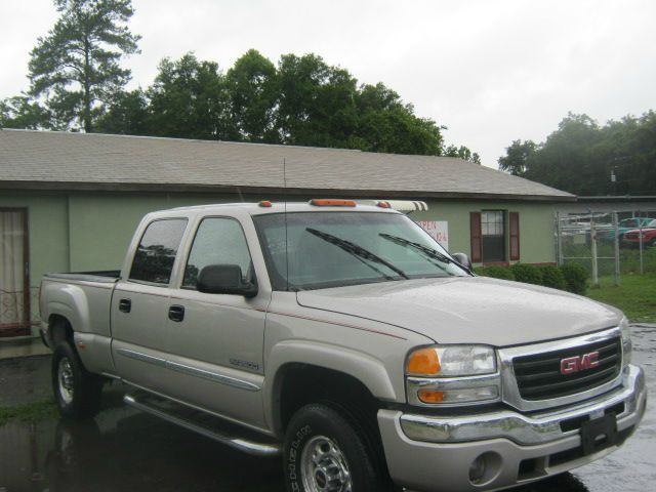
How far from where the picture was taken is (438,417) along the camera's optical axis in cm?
325

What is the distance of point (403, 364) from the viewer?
333 cm

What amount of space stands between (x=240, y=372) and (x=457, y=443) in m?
1.62

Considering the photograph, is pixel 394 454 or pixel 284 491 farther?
pixel 284 491

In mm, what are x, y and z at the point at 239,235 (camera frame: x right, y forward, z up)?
(-614, 4742, 75)

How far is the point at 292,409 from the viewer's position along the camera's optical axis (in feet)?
13.7

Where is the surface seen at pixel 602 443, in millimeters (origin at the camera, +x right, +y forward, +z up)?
(1442, 3598, -1037)

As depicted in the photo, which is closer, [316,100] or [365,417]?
[365,417]

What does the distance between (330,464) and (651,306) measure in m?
12.3

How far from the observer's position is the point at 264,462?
17.4 feet

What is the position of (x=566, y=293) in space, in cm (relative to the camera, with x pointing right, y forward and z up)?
(155, 445, -31)

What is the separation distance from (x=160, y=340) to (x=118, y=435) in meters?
1.54

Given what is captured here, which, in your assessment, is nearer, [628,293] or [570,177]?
[628,293]

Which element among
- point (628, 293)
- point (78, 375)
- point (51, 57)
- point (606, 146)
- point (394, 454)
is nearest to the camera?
point (394, 454)

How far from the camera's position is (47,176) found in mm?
12164

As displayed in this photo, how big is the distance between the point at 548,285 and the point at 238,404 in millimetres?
13319

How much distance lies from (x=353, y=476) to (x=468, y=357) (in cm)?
86

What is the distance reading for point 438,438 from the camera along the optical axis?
3.19m

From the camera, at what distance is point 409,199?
1678cm

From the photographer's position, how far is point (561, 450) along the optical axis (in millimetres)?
3373

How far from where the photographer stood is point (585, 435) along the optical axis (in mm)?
3482

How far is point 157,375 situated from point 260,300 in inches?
55.6

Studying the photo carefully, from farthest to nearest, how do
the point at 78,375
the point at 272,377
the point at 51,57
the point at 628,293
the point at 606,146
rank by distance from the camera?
the point at 606,146 > the point at 51,57 > the point at 628,293 > the point at 78,375 > the point at 272,377
